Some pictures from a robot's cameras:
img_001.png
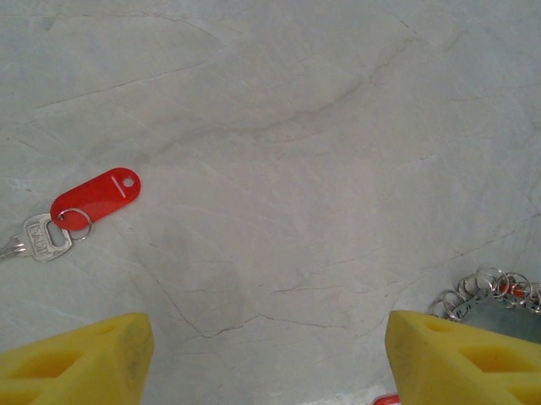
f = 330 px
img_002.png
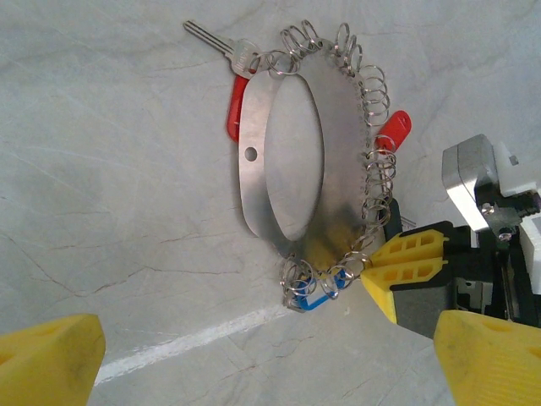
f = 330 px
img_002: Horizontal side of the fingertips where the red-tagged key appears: right
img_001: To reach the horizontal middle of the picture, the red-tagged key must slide right.
